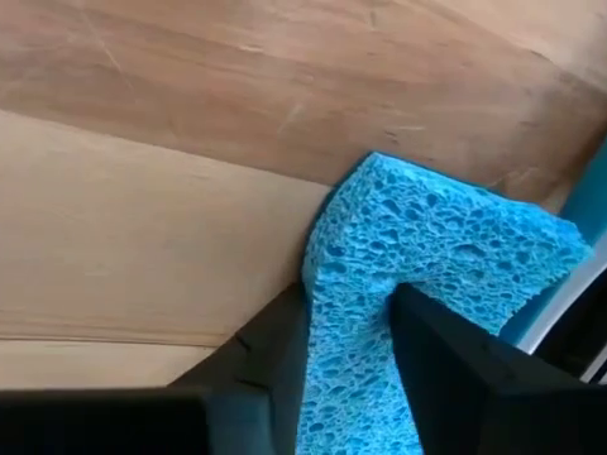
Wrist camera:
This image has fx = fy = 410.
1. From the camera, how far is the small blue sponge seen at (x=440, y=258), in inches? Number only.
3.8
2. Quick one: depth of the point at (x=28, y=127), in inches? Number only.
3.1
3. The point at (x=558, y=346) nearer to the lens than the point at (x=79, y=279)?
no
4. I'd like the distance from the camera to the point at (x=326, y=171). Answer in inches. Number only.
3.9
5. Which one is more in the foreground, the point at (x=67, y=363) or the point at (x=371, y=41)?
point at (x=371, y=41)
